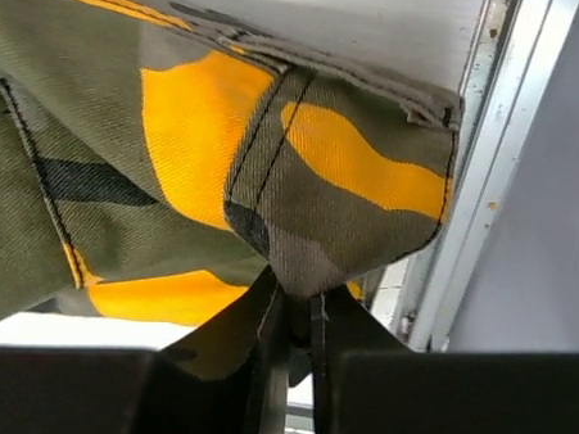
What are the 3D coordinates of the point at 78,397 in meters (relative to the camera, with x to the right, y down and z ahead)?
(-0.013, 0.011, 0.032)

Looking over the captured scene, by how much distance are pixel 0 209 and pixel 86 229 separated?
26 millimetres

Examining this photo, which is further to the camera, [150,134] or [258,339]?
[150,134]

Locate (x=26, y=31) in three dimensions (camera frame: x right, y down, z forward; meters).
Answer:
(-0.077, -0.055, 0.151)

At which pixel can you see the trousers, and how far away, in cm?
(339, 186), 13.0 cm

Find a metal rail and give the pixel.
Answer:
(519, 122)

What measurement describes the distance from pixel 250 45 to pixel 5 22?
7.2 centimetres

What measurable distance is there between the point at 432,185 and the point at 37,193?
0.126m

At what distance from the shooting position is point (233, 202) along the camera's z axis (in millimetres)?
127

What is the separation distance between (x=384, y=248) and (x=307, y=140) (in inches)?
1.37

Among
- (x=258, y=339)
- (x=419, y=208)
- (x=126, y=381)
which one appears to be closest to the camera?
(x=126, y=381)

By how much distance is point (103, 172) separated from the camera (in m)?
0.169

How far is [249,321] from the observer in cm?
9.1

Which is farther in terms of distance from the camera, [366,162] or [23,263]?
[23,263]

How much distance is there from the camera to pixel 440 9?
0.471 ft

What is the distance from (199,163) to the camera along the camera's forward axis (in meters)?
0.141

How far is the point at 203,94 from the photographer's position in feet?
0.465

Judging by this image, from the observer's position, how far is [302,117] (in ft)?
0.444

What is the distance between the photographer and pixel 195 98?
0.465ft
